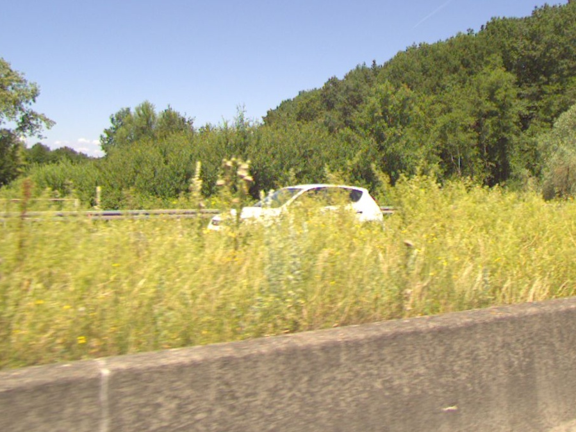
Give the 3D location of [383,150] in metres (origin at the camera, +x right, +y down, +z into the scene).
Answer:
(7.04, -4.68, 46.06)

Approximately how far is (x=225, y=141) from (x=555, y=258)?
118 ft

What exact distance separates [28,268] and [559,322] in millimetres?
2618

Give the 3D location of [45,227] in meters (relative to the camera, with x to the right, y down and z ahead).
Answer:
(-1.34, 0.06, 3.54)

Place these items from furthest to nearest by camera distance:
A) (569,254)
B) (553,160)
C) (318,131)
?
(553,160) → (318,131) → (569,254)

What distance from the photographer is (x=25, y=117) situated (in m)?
44.0

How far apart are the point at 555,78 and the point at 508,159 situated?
37.0ft

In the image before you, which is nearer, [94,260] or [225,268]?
[94,260]

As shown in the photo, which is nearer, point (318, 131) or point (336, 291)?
point (336, 291)

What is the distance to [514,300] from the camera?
3.48 meters

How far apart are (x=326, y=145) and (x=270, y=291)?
44.1 meters

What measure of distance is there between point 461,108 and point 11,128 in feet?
151

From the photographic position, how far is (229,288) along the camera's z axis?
306cm

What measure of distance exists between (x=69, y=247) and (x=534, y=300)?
259cm

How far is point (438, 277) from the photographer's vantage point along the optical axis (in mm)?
3447

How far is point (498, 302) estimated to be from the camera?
10.7ft

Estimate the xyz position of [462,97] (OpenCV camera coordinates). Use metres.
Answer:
(19.73, -12.93, 70.23)

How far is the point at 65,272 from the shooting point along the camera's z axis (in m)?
3.19

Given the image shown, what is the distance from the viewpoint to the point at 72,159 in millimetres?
33434

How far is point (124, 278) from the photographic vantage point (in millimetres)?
3122

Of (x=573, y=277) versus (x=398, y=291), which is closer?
(x=398, y=291)

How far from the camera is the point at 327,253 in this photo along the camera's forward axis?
320 centimetres

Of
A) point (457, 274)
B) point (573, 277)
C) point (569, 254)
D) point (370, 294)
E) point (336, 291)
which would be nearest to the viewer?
point (336, 291)
